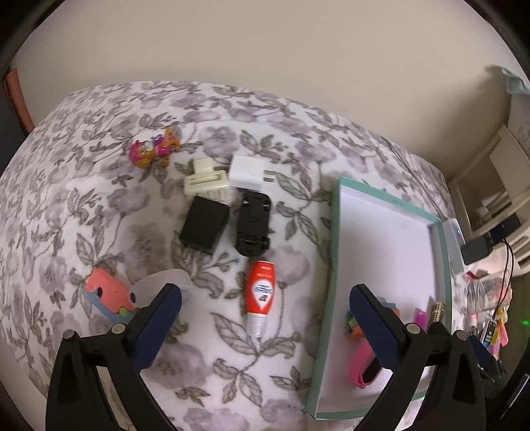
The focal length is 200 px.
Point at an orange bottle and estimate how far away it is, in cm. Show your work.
Pixel: (260, 286)
Opposite edges: (246, 297), (272, 301)
Apparent span = √((272 − 246)² + (301 − 297)²) = 26 px
Real span ≈ 2.5 cm
Distance = focal length × real span ÷ apparent span = 200 × 2.5 ÷ 26 = 19.2 cm
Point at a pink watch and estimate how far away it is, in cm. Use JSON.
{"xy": [368, 368], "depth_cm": 16.9}
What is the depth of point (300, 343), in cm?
18.6
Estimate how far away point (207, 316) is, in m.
0.18
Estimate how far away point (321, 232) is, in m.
0.25
